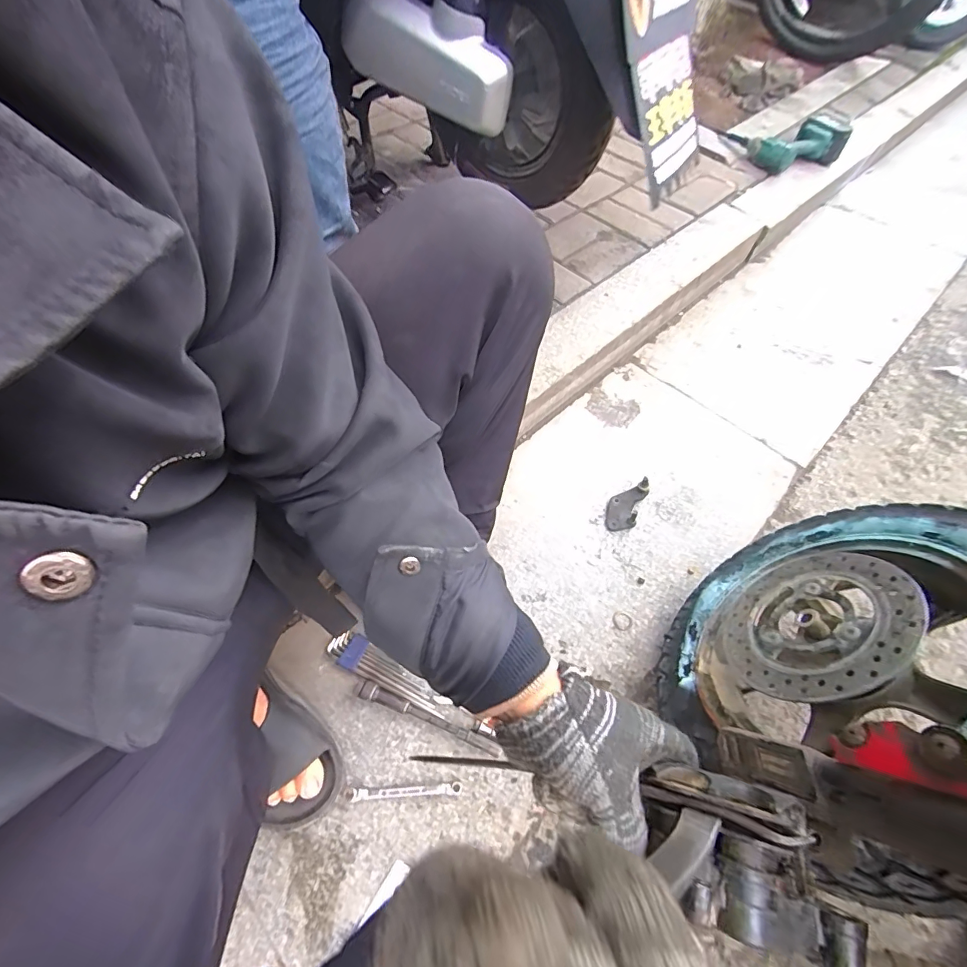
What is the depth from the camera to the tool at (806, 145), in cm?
128.3
